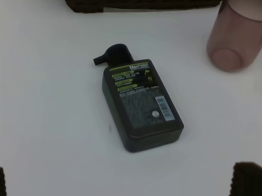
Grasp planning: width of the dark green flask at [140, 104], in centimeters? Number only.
6.7
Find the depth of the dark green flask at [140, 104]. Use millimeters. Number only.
395
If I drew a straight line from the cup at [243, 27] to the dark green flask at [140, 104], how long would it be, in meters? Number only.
0.147
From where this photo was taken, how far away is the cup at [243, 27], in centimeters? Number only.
41.2
